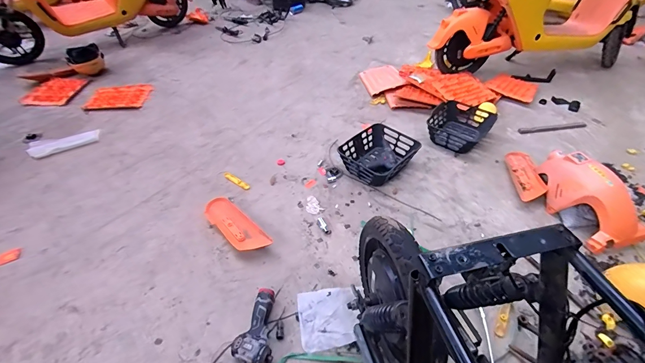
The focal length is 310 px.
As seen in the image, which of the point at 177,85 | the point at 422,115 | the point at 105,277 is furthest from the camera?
the point at 177,85

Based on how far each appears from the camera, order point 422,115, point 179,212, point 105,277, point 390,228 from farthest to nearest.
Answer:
1. point 422,115
2. point 179,212
3. point 105,277
4. point 390,228

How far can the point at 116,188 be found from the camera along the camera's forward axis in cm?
137.2

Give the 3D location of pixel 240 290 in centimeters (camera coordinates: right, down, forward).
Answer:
(-27.5, 36.9, 106.0)

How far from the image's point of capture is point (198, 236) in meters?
1.211

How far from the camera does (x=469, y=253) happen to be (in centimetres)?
38.1

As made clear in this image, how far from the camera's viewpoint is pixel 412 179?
1513mm

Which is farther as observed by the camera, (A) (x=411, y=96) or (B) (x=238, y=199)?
(A) (x=411, y=96)

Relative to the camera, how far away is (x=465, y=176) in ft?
5.055

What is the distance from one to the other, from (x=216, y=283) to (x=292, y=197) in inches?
19.02

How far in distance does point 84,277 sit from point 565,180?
1.865 m

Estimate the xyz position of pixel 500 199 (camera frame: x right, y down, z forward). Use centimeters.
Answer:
(78.2, 8.1, 138.4)

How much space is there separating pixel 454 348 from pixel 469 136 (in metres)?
1.683

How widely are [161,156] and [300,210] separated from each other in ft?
2.433

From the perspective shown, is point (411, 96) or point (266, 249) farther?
point (411, 96)

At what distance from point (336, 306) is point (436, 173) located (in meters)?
0.861

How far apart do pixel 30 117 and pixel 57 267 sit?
119.1 centimetres

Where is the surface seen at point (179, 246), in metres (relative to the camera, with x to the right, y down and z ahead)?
(-0.538, 0.243, 1.182)

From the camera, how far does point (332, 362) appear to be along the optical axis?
35.78 inches

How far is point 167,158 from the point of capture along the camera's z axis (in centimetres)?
150.5

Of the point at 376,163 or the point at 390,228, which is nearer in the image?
the point at 390,228

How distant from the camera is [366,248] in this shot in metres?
0.864

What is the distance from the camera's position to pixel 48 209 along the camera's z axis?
131.0cm
